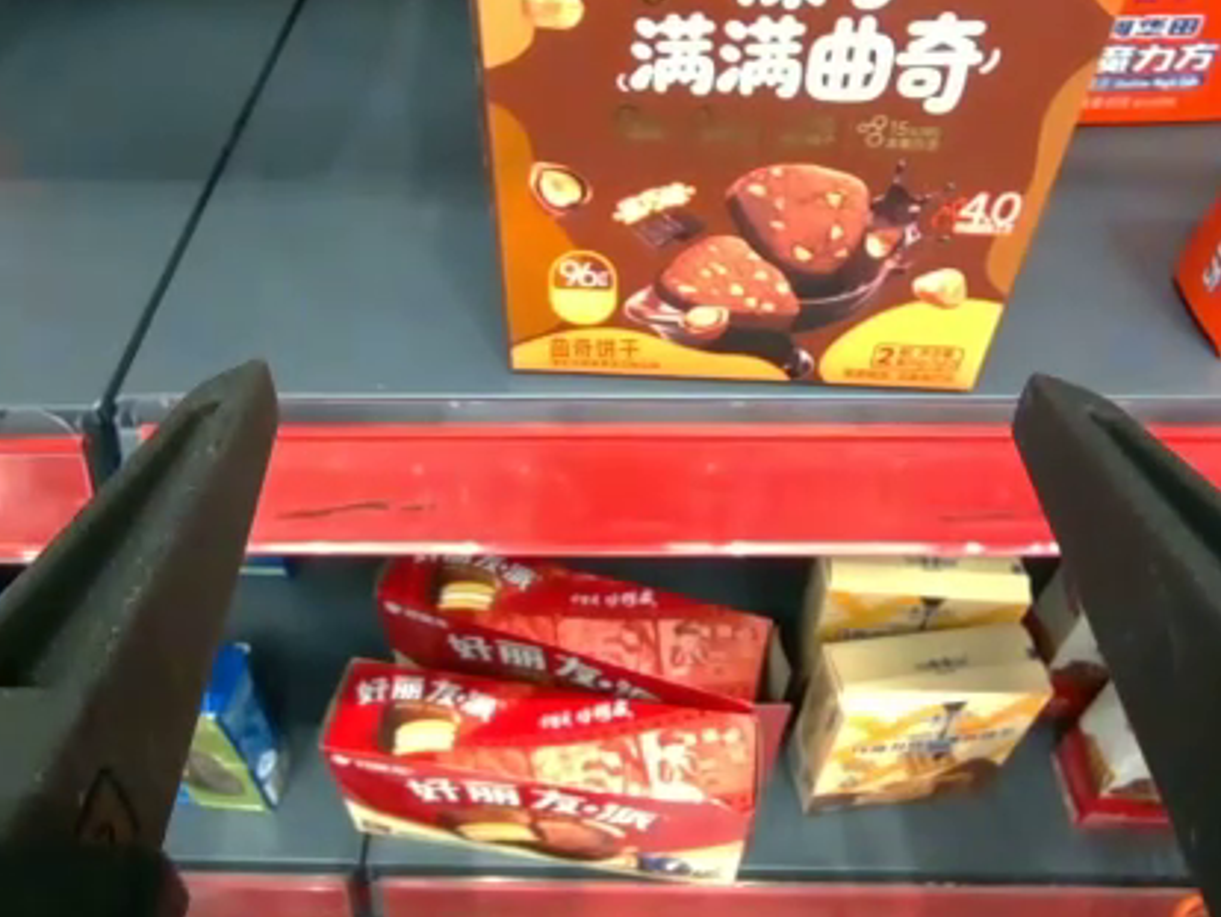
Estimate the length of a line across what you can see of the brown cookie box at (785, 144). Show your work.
Physical span ≈ 12.9 cm
Edges: (491, 144), (1066, 144)
Span in the image = 1066 - 491 = 575 px
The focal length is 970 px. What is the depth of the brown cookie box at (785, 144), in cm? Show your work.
Depth = focal length · physical span / span in the image = 970 · 12.9 / 575 = 21.8 cm
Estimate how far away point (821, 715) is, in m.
0.55
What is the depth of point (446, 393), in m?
0.28
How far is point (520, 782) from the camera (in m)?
0.52
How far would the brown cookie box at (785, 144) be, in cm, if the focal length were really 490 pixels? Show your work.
Depth = focal length · physical span / span in the image = 490 · 12.9 / 575 = 11.0 cm
